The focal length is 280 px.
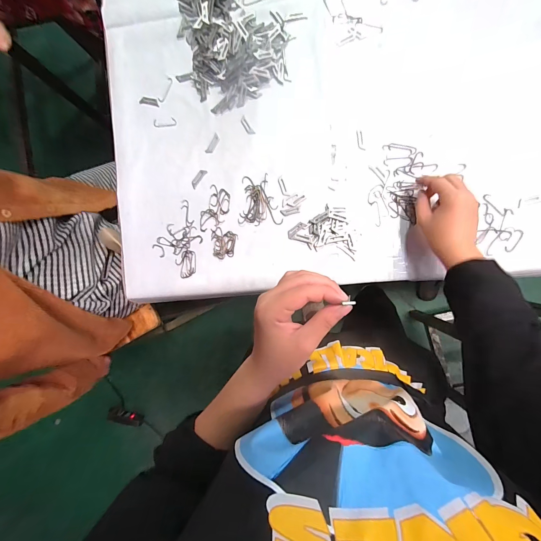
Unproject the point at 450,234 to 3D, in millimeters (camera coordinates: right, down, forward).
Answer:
(223, -45, 350)

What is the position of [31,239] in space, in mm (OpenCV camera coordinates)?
(-374, -48, 442)

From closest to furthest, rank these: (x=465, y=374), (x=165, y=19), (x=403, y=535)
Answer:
1. (x=403, y=535)
2. (x=465, y=374)
3. (x=165, y=19)

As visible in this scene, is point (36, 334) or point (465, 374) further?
point (36, 334)

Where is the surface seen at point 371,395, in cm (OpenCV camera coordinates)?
(10.2, 12.7, 28.6)

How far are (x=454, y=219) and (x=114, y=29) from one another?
0.62m

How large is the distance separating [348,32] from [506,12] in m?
0.22

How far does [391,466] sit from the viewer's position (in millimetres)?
177

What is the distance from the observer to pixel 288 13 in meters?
0.46

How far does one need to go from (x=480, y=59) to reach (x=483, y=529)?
0.55 meters

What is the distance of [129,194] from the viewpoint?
0.48 m

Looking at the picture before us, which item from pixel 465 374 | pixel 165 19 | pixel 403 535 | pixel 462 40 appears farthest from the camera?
pixel 165 19

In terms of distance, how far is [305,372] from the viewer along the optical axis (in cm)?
34.2

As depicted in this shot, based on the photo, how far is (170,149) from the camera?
48.3 centimetres

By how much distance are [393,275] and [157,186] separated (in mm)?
413

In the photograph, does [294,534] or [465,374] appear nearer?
[294,534]

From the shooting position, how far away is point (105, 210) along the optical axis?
0.61 m

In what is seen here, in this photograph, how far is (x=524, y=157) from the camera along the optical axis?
40.9cm

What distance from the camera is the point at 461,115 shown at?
41.5 cm

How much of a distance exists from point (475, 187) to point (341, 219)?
200 mm

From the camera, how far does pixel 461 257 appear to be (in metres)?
0.34

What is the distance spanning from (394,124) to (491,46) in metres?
0.17
